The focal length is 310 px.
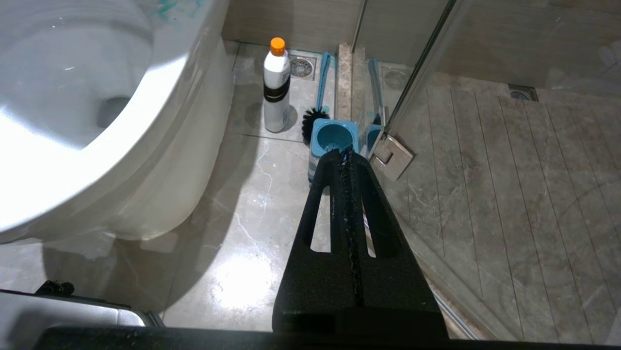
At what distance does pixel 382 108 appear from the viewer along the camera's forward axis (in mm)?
543

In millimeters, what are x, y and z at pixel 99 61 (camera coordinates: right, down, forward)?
(-428, -225, 619)

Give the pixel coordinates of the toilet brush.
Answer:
(307, 123)

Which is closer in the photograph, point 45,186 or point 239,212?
point 45,186

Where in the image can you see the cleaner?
(277, 82)

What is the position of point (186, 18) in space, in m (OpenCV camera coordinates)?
(-0.193, -0.238, 0.474)

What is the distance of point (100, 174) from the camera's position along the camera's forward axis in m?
0.354

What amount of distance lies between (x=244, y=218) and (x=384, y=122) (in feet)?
1.354

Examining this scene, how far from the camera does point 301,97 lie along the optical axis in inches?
36.46

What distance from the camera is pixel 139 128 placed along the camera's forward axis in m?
0.386

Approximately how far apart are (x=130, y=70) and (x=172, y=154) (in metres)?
0.233

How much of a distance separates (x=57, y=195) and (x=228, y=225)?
1.379 ft

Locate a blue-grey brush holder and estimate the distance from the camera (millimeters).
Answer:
[332,139], 731 millimeters

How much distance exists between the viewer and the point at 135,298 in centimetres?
64.3

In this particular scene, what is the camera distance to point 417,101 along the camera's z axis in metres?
0.433

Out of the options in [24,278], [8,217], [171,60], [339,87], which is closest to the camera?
[8,217]

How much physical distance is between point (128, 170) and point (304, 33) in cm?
73.8

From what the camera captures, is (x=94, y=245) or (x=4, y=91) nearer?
(x=4, y=91)

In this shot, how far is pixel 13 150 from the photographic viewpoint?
1.561 ft

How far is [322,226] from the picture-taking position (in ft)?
2.386
